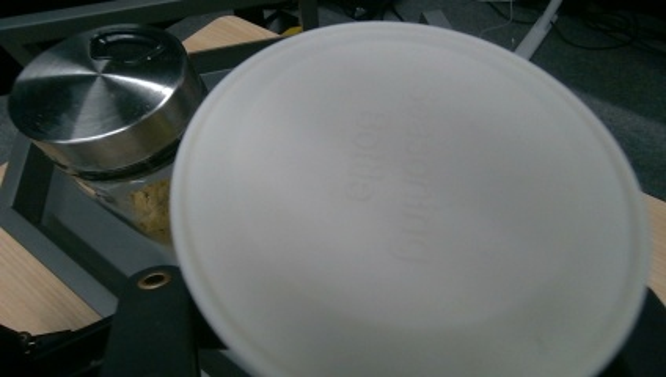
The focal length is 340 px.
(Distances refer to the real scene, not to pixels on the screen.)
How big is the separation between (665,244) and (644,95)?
1.625m

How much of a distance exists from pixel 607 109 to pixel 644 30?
62.2 centimetres

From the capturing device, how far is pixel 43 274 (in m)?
0.315

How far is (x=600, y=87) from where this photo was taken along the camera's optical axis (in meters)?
1.510

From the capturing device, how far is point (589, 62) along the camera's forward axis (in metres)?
1.600

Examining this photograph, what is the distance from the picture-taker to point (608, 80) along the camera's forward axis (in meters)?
1.531

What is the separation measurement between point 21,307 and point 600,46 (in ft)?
7.364

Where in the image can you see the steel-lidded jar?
[101,95]

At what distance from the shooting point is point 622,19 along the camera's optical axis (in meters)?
1.715

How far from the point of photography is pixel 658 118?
4.624 feet

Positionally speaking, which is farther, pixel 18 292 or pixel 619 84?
pixel 619 84

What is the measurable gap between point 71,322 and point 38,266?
71 millimetres

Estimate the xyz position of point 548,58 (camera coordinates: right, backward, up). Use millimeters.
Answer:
(1031, -1614, 616)

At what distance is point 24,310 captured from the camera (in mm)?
299

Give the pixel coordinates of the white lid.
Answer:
(409,195)

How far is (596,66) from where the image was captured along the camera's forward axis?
1.582 metres

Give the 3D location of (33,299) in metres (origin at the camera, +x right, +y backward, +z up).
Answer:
(-0.268, -0.304, -0.100)
